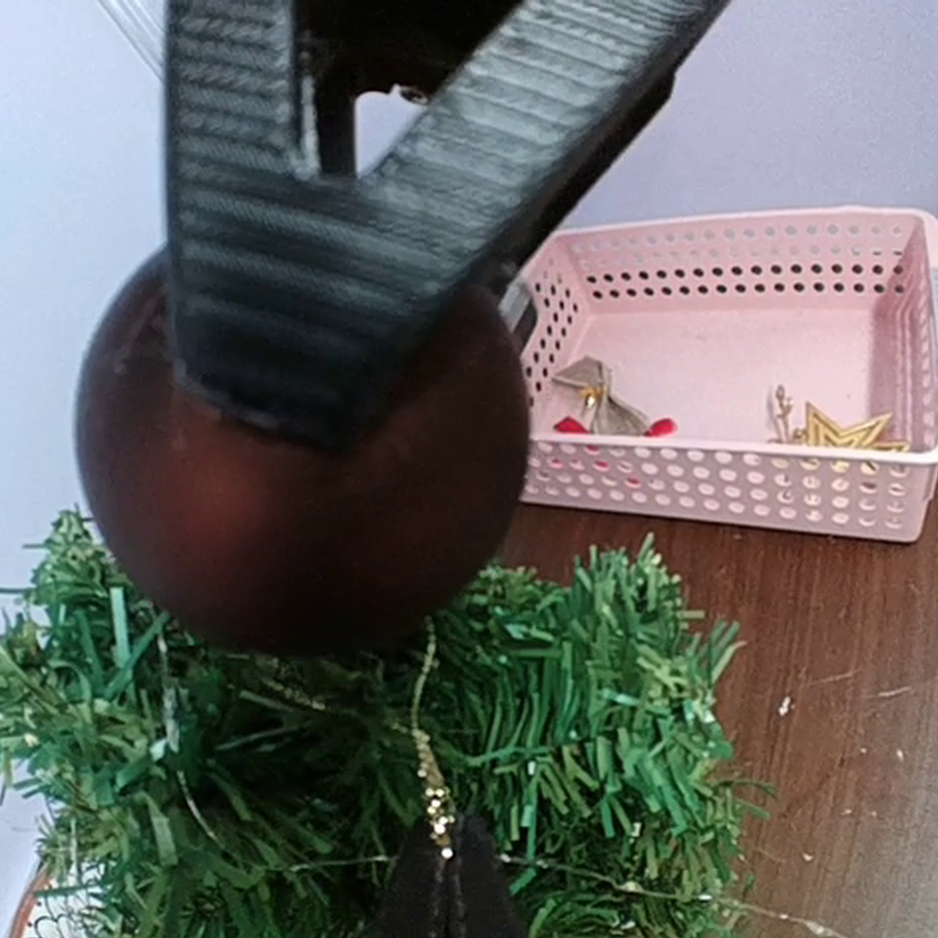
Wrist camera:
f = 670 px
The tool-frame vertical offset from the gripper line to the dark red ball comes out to 2.4 inches up.
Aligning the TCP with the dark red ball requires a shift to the left.
